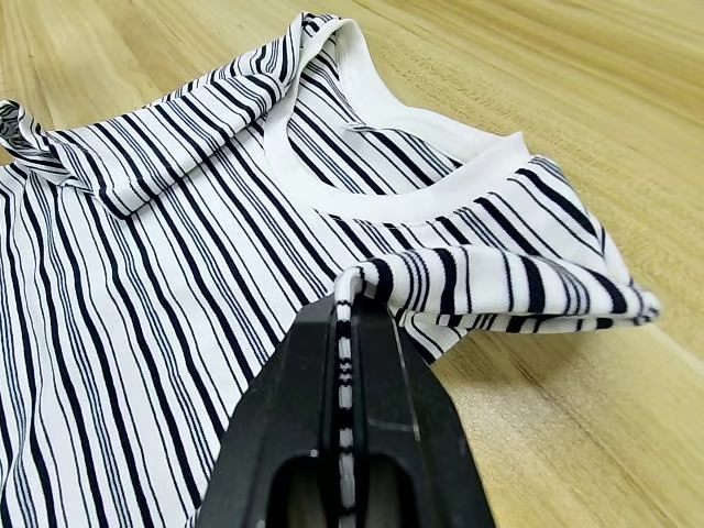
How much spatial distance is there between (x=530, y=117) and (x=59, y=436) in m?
0.26

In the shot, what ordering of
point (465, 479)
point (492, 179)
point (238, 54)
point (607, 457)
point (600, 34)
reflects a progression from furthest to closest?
1. point (238, 54)
2. point (600, 34)
3. point (492, 179)
4. point (607, 457)
5. point (465, 479)

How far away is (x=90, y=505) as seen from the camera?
128 millimetres

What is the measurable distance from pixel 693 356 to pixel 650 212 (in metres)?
0.06

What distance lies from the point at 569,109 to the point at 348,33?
0.438ft

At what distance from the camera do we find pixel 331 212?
162 mm

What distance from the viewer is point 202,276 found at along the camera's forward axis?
0.16 meters

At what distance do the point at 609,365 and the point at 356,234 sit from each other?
0.353 feet

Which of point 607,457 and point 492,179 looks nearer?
point 607,457

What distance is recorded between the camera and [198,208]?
0.19 m

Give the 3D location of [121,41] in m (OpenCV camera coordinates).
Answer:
(-0.208, -0.220, 0.300)

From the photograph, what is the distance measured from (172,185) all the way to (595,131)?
224mm

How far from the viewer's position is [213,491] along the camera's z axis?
0.05 m

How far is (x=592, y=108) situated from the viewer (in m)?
0.16

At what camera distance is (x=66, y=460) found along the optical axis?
136 millimetres

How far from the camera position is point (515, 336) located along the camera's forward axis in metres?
0.12

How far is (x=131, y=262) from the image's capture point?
0.18 m

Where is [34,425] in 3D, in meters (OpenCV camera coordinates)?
(-0.140, 0.063, 0.145)

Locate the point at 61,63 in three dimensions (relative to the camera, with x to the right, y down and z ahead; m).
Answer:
(-0.273, -0.208, 0.308)

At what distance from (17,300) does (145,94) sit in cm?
17.1

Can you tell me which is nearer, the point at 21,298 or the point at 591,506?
the point at 591,506

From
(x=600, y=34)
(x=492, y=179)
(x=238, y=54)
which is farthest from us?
(x=238, y=54)

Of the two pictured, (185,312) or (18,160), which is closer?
(185,312)
